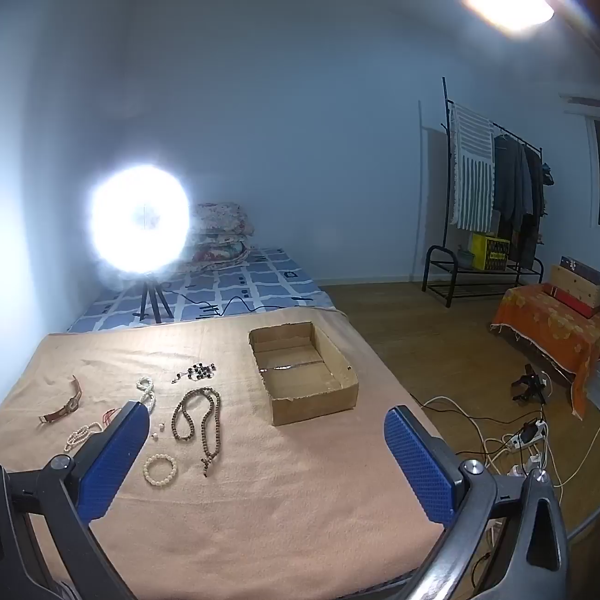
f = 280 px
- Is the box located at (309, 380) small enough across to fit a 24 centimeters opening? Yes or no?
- Yes
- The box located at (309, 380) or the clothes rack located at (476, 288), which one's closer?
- The box
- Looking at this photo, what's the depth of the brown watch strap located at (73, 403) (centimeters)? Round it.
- 50 centimeters
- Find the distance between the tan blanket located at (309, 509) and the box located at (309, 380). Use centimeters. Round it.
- 30 centimeters
